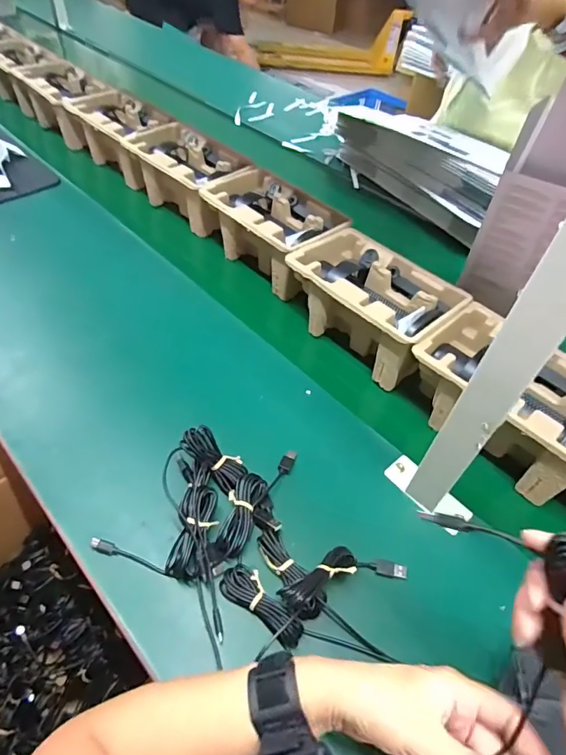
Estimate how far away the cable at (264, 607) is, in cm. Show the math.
Endpoints: (225, 571), (301, 636)
Real size ≈ 9.5 cm
Size in the image = √((301 - 225)² + (636 - 571)²) = 100 px
Focal length ≈ 450 px
Depth = focal length · real size / size in the image = 450 · 9.5 / 100 = 42.8 cm
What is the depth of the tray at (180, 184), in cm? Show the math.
Endpoints: (124, 143), (252, 166)
Real size ≈ 25.2 cm
Size in the image = √((252 - 124)² + (166 - 143)²) = 130 px
Depth = focal length · real size / size in the image = 450 · 25.2 / 130 = 87.2 cm
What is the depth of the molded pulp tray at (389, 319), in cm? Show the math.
Endpoints: (285, 261), (416, 361)
Real size ≈ 24.3 cm
Size in the image = √((416 - 285)² + (361 - 261)²) = 165 px
Depth = focal length · real size / size in the image = 450 · 24.3 / 165 = 66.3 cm
